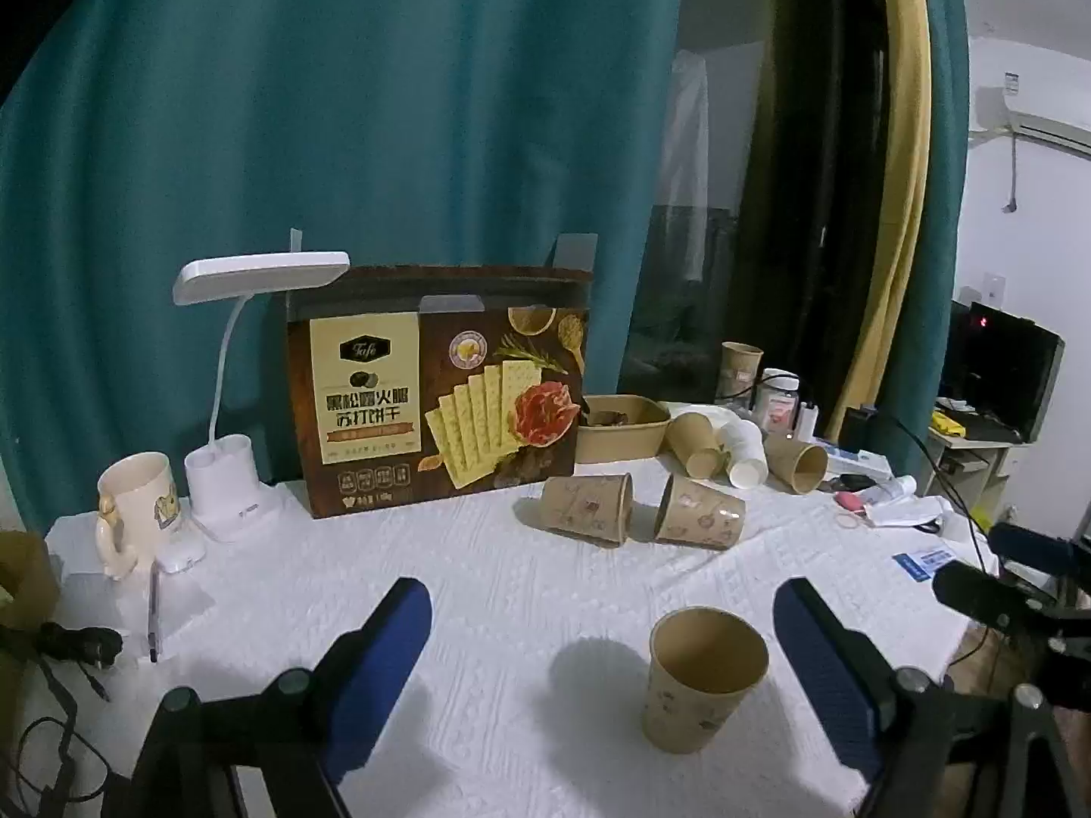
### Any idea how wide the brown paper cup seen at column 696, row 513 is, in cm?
6.1 cm

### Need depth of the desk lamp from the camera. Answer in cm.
38.6 cm

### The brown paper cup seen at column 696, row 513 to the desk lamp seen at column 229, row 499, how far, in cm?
50.7 cm

